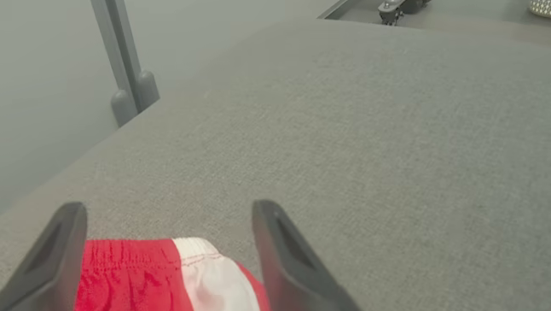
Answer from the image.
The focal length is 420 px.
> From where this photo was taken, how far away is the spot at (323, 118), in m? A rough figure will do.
0.37 m
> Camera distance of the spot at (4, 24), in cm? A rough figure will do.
50 cm
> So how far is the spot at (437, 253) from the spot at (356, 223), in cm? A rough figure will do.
5 cm
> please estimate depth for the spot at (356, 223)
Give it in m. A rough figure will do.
0.28 m
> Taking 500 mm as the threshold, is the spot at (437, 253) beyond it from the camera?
No
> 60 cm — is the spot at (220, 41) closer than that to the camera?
No
